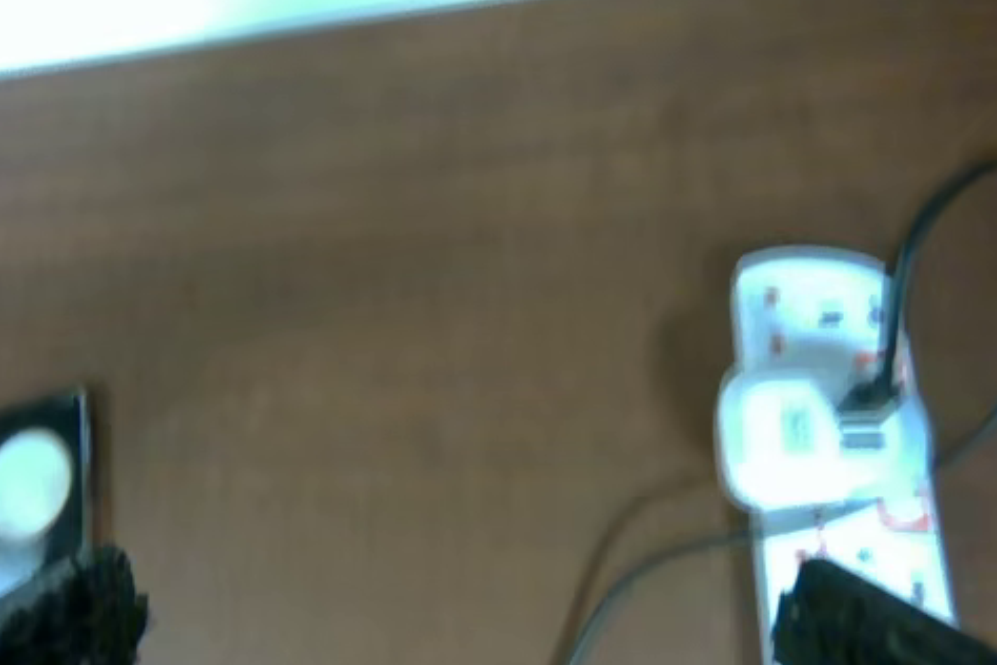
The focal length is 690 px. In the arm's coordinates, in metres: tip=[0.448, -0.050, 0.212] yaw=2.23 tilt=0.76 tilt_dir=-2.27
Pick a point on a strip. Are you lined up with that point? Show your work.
Strip: pixel (842, 527)
Going straight down, the gripper lands at: (563, 563)
Gap right in the picture ≈ 0.108 m
Gap up in the picture ≈ 0.015 m
Picture right, in the arm's axes = (cos(yaw), sin(yaw)) = (cos(2.23), sin(2.23)) = (-0.612, 0.790)
Picture up, in the arm's axes = (-sin(yaw), cos(yaw)) = (-0.790, -0.612)
Move = gap right × picture right + gap up × picture up = 0.108 × (-0.612, 0.790) + 0.015 × (-0.790, -0.612) = (-0.078, 0.076) m
Target = tip + move = (0.448, -0.050) + (-0.078, 0.076) = (0.370, 0.026) m
Distance to move = √((-0.078)² + 0.076²) = 0.109 m
Lined up (within 0.02 m)? 0.109 ≥ 0.02, so no
